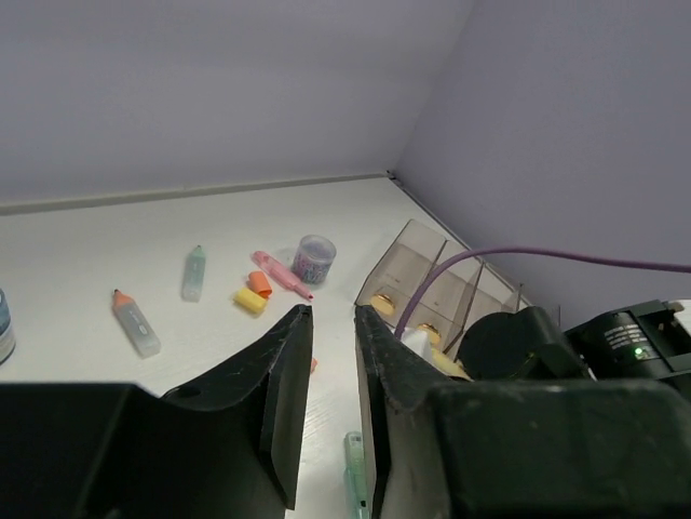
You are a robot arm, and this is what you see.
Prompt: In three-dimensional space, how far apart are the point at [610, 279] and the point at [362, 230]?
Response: 46.1 cm

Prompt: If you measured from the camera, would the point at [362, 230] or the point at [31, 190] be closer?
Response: the point at [31, 190]

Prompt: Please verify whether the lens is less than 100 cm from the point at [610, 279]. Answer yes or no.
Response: yes

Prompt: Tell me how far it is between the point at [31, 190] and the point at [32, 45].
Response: 20.3 cm

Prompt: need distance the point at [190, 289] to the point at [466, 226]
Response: 63.5 cm

